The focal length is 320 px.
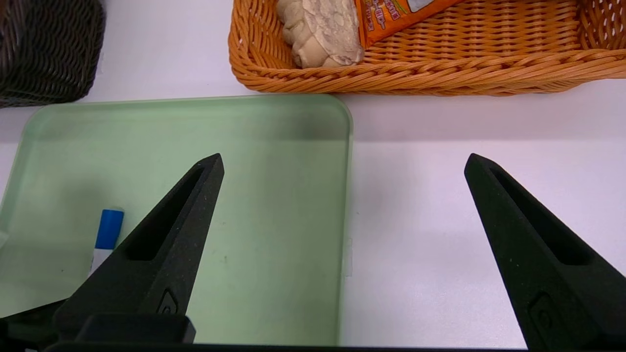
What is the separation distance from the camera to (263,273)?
0.911 ft

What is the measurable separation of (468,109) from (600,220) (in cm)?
13.1

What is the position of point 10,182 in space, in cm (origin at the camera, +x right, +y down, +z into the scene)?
(-34.3, 0.3, 35.6)

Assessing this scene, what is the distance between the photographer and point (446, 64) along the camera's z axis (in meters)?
0.20

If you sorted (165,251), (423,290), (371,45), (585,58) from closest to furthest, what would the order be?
(165,251) < (585,58) < (423,290) < (371,45)

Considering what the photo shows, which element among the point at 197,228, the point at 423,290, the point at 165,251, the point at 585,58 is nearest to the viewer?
the point at 165,251

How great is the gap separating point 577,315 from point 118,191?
0.37 m

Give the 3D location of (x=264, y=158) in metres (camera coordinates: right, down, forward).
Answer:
(-0.049, -0.021, 0.309)

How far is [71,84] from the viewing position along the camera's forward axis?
13.77 inches

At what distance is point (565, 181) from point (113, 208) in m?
0.42

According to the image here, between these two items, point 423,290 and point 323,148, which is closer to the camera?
point 423,290

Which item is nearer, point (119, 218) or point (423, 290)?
point (423, 290)

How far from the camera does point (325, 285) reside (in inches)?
10.41

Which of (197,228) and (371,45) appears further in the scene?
(371,45)

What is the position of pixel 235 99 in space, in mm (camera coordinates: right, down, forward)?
(-83, -83, 328)

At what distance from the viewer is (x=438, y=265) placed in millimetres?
253

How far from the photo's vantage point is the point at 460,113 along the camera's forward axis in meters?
0.28

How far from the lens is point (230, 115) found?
13.01 inches

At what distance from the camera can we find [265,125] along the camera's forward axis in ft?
1.04

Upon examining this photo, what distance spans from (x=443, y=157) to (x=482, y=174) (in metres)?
0.17

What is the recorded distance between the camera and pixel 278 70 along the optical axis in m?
0.22

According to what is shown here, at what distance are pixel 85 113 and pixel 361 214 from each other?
34.1 centimetres

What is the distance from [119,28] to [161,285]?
0.45 meters
